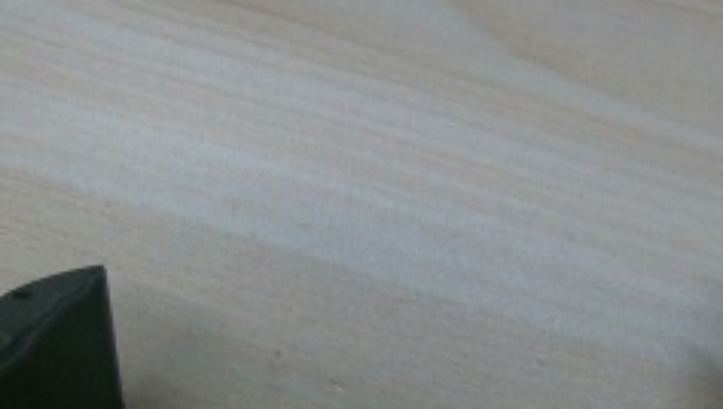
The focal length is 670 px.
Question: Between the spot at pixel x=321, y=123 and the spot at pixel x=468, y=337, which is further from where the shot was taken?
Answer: Looking at the spot at pixel x=468, y=337 and the spot at pixel x=321, y=123, the one further back is the spot at pixel x=321, y=123.

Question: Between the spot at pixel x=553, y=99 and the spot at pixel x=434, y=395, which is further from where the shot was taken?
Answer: Looking at the spot at pixel x=434, y=395 and the spot at pixel x=553, y=99, the one further back is the spot at pixel x=553, y=99.

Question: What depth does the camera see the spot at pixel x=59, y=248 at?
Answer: Seen from the camera, the spot at pixel x=59, y=248 lies at a depth of 112 mm.

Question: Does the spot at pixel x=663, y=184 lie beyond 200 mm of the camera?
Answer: No.

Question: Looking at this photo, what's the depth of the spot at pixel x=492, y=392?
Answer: The depth of the spot at pixel x=492, y=392 is 98 mm.

